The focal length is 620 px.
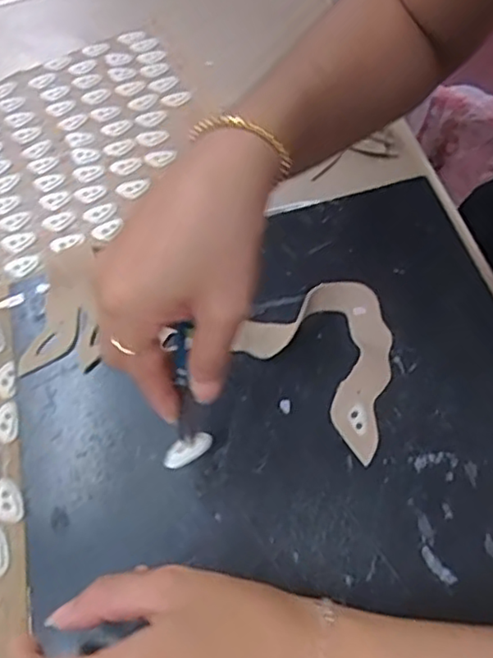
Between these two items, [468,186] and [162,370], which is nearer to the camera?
[162,370]

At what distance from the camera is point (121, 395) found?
0.379m

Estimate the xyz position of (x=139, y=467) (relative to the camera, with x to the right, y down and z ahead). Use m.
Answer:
(-0.061, 0.079, 0.355)

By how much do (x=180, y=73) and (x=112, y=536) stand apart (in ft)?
1.328

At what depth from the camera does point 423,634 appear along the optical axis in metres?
0.266

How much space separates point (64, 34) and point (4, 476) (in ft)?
1.444

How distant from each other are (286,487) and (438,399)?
101 millimetres

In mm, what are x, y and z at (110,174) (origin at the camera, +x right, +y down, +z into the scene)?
(-109, -124, 495)

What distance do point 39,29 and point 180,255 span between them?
1.540ft

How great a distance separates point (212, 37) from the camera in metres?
0.574

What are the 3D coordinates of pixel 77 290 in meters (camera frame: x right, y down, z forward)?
(-0.113, -0.026, 0.414)

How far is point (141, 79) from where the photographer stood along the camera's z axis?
0.553m

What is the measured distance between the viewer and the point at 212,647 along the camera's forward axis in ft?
0.797

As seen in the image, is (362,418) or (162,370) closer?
(162,370)

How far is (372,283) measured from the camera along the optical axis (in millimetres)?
400

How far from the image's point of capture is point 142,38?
0.581 metres

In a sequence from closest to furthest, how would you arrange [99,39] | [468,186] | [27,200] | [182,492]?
[182,492] < [27,200] < [99,39] < [468,186]

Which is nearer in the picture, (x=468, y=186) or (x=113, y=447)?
(x=113, y=447)

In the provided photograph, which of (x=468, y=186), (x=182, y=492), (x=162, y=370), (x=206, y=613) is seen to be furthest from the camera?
(x=468, y=186)

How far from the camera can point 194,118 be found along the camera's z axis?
1.708 feet

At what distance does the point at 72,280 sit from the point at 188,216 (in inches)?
7.32

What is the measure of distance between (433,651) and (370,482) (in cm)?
9.3

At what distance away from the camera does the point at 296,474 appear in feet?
1.130
